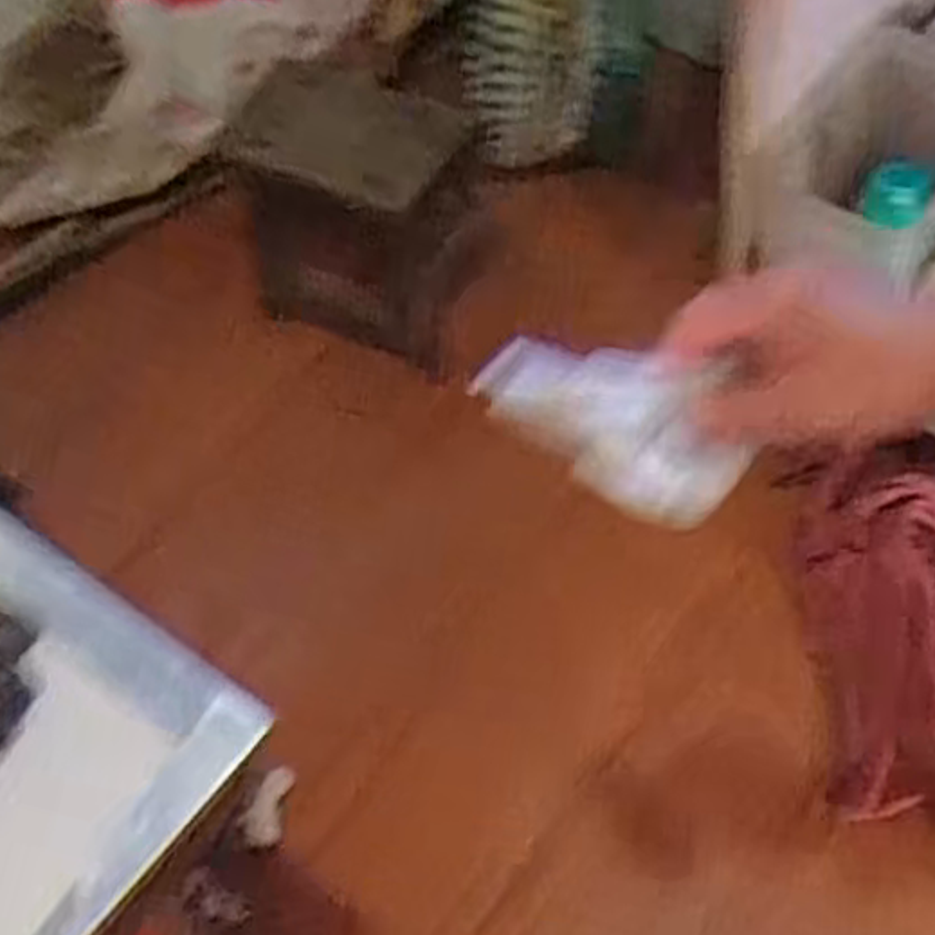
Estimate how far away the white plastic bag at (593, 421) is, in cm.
51.2
